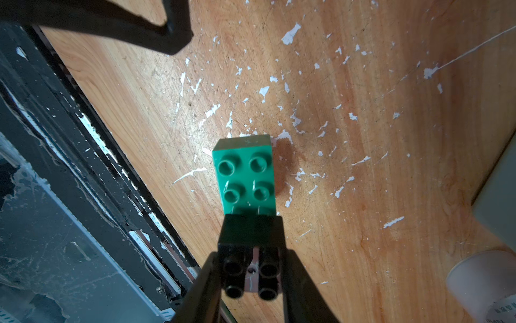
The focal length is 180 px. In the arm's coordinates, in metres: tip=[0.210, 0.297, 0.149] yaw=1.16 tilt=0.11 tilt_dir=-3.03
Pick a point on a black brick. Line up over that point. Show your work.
Black brick: at (251, 232)
Spot straight below the gripper: (253, 260)
Offset right in the picture ≈ -0.001 m
Offset up in the picture ≈ 0.018 m
Picture right, in the arm's axes = (cos(yaw), sin(yaw)) = (cos(1.16), sin(1.16)) = (0.399, 0.917)
Picture up, in the arm's axes = (-sin(yaw), cos(yaw)) = (-0.917, 0.399)
Move = offset right · picture right + offset up · picture up = -0.001 · (0.399, 0.917) + 0.018 · (-0.917, 0.399) = (-0.017, 0.006) m
New position = tip + move = (0.210, 0.297) + (-0.017, 0.006) = (0.193, 0.303) m
Distance to move = √((-0.017)² + 0.006²) = 0.018 m
Lined up already (within 0.02 m)? 0.018 < 0.02, so yes
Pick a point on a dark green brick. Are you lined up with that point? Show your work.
Dark green brick: at (245, 174)
Spot straight below the gripper: (253, 260)
Offset right in the picture ≈ -0.006 m
Offset up in the picture ≈ 0.041 m
Picture right, in the arm's axes = (cos(yaw), sin(yaw)) = (cos(1.16), sin(1.16)) = (0.399, 0.917)
Picture up, in the arm's axes = (-sin(yaw), cos(yaw)) = (-0.917, 0.399)
Move = offset right · picture right + offset up · picture up = -0.006 · (0.399, 0.917) + 0.041 · (-0.917, 0.399) = (-0.040, 0.011) m
New position = tip + move = (0.210, 0.297) + (-0.040, 0.011) = (0.170, 0.308) m
Distance to move = √((-0.040)² + 0.011²) = 0.041 m
Lined up (within 0.02 m)? 0.041 ≥ 0.02, so no
